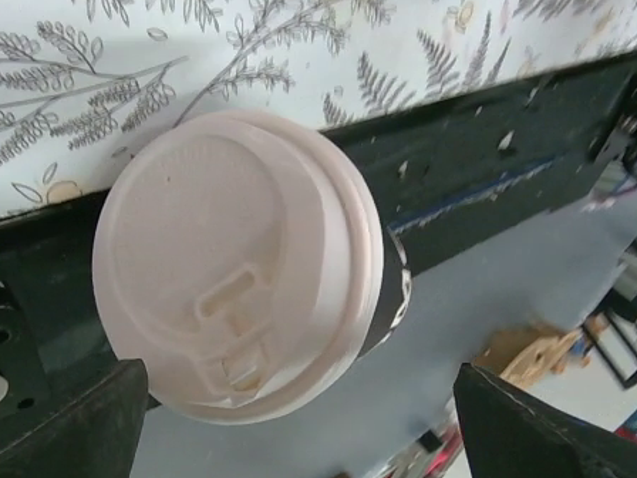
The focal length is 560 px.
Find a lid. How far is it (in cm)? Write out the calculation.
Position in the image: (235, 265)
Endpoints: (238, 111), (238, 424)
Span in the image = 424 − 111 = 313 px
Actual span ≈ 8.5 cm
Distance = focal length × actual span ÷ span in the image = 560 × 8.5 ÷ 313 = 15.2 cm
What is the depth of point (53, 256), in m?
0.186
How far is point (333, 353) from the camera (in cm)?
14.4
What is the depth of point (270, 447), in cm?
42.5
